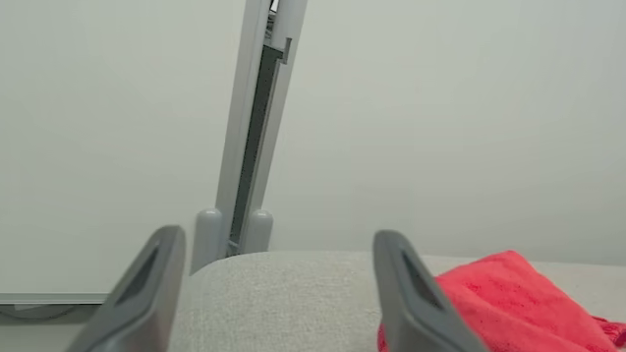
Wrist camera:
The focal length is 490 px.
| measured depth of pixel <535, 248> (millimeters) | 977 |
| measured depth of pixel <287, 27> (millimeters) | 647 |
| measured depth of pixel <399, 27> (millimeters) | 691 |
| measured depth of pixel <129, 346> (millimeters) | 74 |
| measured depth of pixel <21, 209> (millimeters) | 634 |
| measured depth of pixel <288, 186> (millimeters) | 749 |
